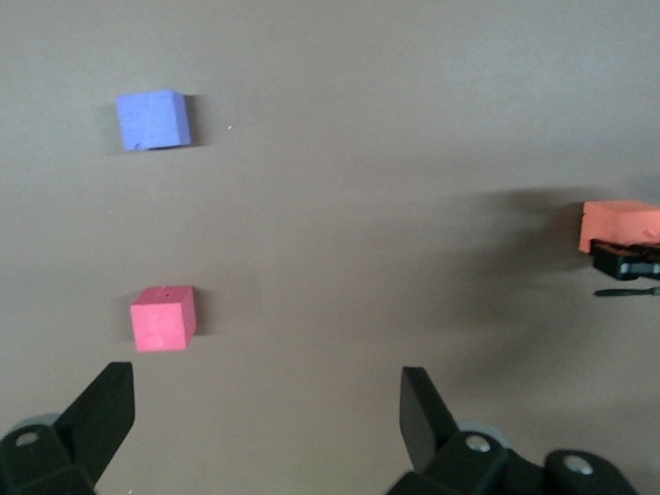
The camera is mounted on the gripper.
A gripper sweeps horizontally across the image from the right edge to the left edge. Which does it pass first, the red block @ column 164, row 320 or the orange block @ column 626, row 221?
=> the orange block
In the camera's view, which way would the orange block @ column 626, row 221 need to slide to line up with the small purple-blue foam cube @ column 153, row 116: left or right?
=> left
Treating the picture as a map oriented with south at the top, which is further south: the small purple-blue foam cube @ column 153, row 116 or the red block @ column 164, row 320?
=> the small purple-blue foam cube
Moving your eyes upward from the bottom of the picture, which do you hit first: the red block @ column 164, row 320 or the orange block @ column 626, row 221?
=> the red block
